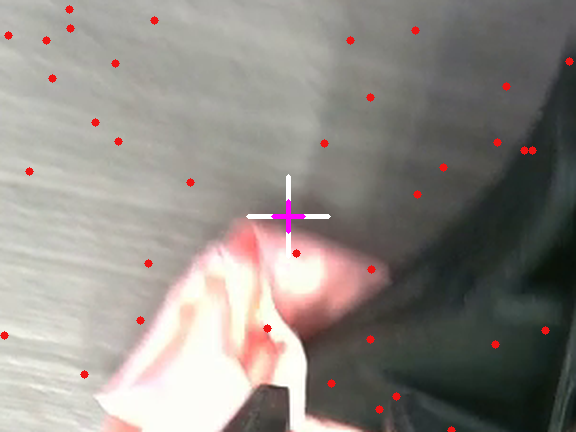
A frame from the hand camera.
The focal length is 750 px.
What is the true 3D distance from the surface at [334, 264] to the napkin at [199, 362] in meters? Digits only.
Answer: 0.050
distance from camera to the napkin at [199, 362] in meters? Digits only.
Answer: 0.213
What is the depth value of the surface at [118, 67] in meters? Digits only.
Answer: 0.193
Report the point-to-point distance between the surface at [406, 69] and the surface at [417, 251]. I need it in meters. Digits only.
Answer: 0.049
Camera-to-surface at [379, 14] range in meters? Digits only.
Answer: 0.190
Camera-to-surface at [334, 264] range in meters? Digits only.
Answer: 0.197
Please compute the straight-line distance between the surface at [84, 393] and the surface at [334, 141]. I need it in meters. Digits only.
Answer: 0.104
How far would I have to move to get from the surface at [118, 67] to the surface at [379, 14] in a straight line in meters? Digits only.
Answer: 0.066
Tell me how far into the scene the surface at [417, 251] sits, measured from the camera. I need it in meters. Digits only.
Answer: 0.208
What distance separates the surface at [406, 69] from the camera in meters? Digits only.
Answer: 0.193
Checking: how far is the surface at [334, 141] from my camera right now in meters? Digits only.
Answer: 0.199
